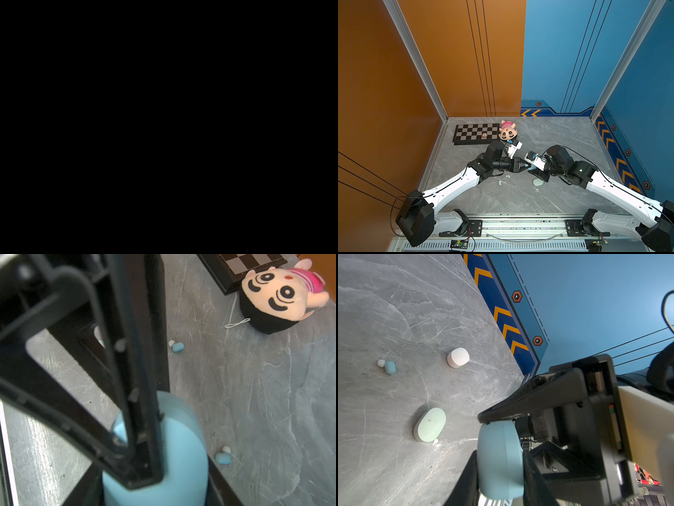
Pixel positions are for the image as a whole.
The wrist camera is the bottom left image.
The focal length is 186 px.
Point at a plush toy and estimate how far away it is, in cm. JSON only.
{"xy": [278, 299], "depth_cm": 30.8}
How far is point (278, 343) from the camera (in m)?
0.377
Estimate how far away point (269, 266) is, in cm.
40.0
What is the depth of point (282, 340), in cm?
38.2
